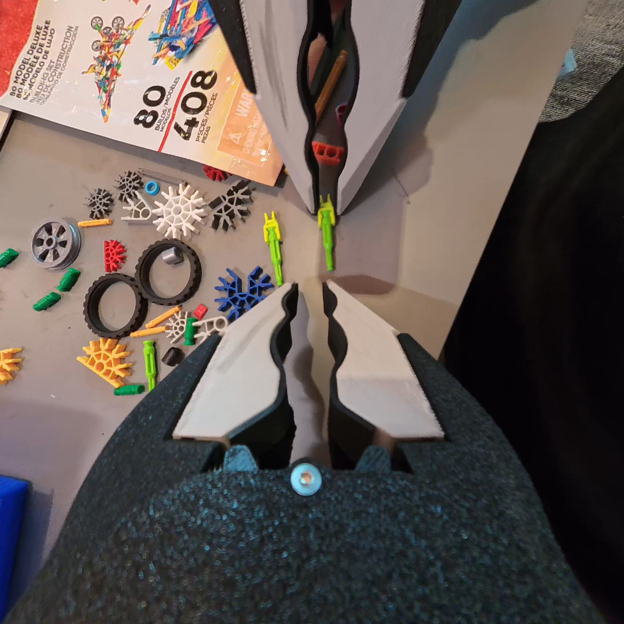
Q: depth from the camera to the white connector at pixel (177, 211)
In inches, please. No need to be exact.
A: 7 inches
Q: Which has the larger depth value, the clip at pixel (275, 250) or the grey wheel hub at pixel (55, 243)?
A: the grey wheel hub
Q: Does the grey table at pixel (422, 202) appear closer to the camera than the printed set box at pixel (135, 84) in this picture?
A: yes
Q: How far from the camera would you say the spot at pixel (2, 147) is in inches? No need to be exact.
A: 8 inches
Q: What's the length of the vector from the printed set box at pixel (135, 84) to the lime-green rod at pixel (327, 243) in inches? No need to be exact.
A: 7 inches
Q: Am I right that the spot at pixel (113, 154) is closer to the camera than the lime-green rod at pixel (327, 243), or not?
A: no
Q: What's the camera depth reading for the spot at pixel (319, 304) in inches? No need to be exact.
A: 6 inches
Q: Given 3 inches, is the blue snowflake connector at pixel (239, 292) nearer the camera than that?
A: no
